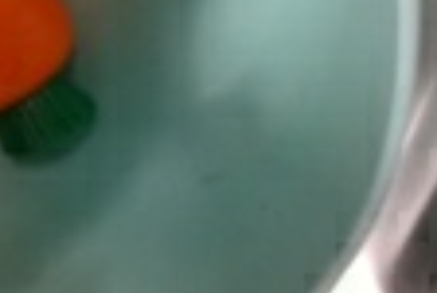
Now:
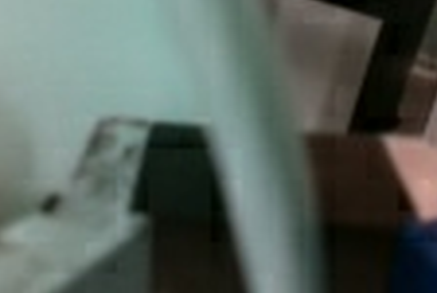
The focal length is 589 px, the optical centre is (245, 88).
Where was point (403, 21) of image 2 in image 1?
out of view
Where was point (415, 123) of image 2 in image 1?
out of view
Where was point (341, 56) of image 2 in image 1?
out of view
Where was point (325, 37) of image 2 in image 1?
out of view
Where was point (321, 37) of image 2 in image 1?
out of view
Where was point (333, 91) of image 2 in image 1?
out of view
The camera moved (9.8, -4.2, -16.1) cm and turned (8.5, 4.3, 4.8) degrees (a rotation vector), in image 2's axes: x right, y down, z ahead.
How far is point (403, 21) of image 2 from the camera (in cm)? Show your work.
Same point in image 1: out of view, so can't triangulate
Depth ≈ 23.7 cm
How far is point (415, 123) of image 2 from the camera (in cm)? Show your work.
Same point in image 1: out of view, so can't triangulate
Depth ≈ 24.3 cm
